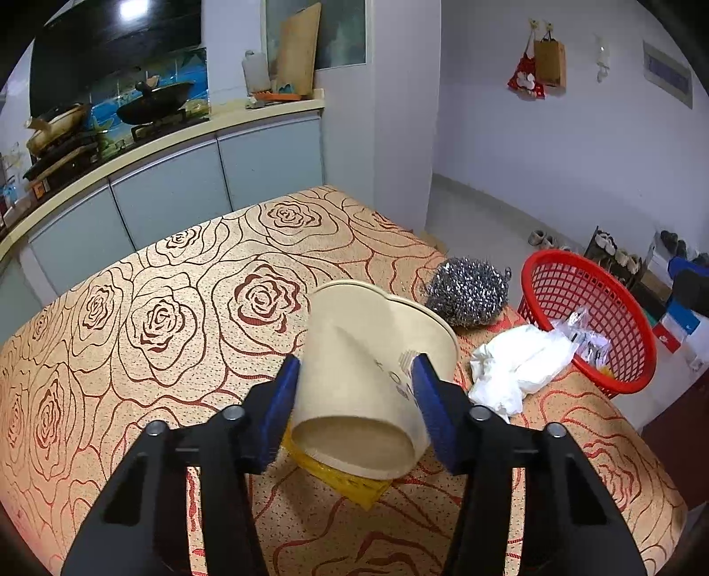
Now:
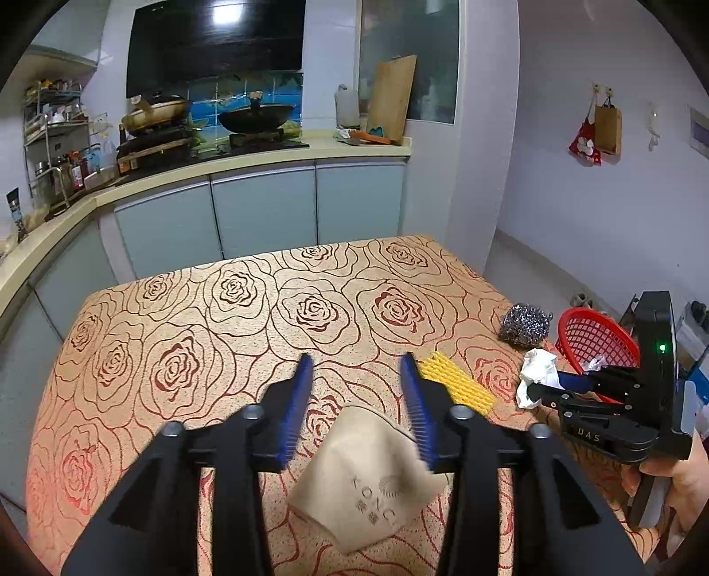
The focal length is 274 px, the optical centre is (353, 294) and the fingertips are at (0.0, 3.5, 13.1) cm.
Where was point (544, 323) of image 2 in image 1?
[497, 286]
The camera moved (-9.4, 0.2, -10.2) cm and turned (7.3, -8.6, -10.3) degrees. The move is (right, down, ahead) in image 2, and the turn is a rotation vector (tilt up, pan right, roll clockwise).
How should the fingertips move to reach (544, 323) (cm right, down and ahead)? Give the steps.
In image 1: (497, 286)
Lens distortion: too large to triangulate
Depth by eye ≈ 25.1 cm
Right of the camera ≈ 21.3 cm
Down from the camera ≈ 3.2 cm
From the fingertips = (right, down, depth) − fingertips = (21.3, 3.2, 25.1) − (0.0, 3.5, 13.1) = (21.3, -0.3, 12.0) cm
Would closing now pinch that exact spot? no
